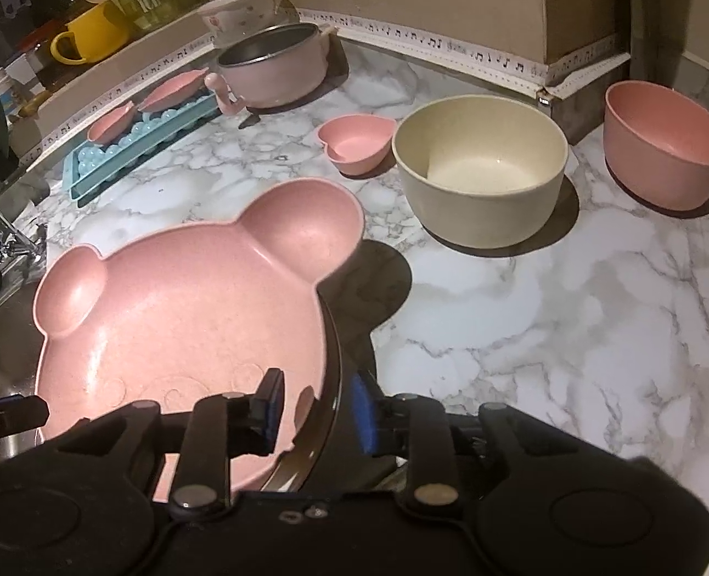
measured distance the point at (186, 99) to the marble counter at pixel (600, 349) = 53 centimetres
the point at (519, 442) → the point at (425, 218) length = 20 centimetres
the marble counter at pixel (600, 349) distance from viewpoint = 20 centimetres
distance from camera to the point at (186, 99) = 47 centimetres
